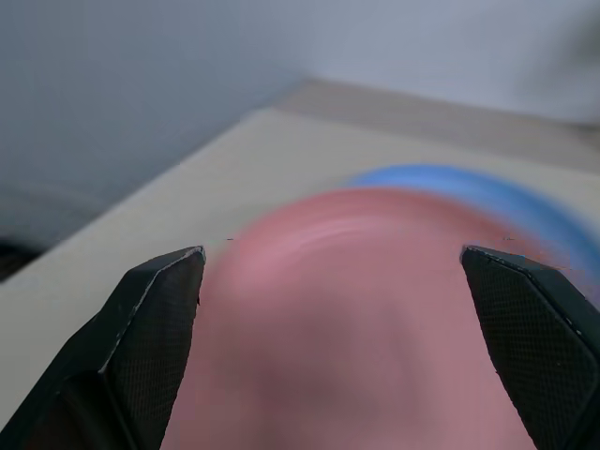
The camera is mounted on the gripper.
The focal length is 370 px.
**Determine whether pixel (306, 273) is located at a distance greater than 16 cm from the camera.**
Yep.

